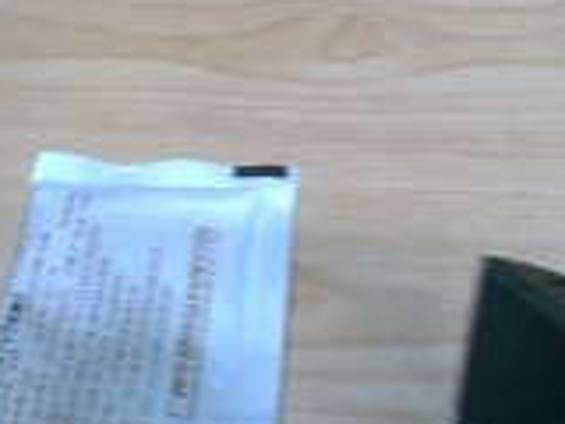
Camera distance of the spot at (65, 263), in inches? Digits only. 5.2
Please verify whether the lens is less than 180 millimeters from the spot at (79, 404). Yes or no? Yes.
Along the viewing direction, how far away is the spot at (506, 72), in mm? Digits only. 160
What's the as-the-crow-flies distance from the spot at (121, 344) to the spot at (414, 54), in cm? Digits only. 8.4
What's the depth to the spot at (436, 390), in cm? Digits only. 12.2
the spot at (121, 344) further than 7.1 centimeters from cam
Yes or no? Yes.
